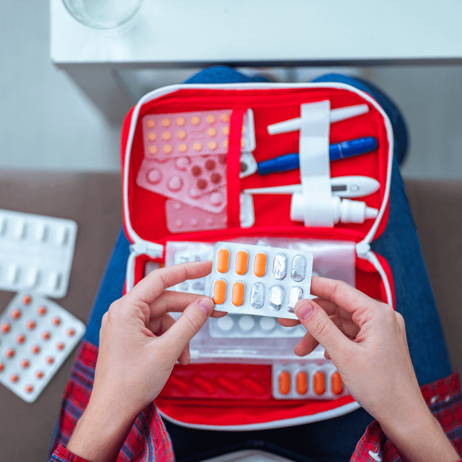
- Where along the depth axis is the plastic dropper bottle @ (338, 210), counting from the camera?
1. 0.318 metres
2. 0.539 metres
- 2
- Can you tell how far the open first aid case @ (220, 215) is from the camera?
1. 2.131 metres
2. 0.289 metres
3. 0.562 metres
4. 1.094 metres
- 3
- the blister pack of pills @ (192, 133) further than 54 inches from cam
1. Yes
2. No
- 2
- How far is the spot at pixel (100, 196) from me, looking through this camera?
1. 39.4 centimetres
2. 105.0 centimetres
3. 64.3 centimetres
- 3
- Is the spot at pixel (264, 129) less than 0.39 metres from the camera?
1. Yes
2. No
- 2
